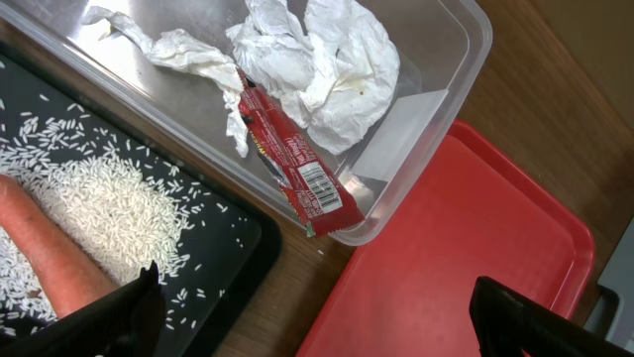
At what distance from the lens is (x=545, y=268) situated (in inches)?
15.49

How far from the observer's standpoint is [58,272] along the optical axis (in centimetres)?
21.7

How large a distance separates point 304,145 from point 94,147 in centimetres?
16.3

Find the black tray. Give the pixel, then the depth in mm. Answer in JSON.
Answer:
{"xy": [228, 247], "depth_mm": 275}

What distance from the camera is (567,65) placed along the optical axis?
39.2cm

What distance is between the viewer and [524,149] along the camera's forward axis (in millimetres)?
376

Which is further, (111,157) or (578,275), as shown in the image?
(578,275)

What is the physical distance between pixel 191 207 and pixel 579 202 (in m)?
0.463

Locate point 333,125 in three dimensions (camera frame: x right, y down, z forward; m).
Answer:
(0.013, -0.044, 0.260)

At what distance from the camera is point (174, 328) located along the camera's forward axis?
0.867ft

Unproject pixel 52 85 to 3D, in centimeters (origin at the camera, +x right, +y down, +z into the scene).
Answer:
(-19.4, -6.8, 23.2)

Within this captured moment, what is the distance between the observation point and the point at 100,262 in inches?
9.60

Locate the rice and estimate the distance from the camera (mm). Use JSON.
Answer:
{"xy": [109, 207], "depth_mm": 245}

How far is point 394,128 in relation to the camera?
0.255 metres

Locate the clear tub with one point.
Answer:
(466, 40)

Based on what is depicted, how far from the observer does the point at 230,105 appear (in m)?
0.256

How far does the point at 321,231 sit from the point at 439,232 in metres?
0.209

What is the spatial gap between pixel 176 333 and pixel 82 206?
0.412 feet

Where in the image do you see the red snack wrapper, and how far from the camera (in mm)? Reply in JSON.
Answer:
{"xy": [292, 158], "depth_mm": 199}

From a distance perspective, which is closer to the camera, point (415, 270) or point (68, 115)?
point (68, 115)

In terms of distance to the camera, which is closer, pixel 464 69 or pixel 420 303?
pixel 464 69
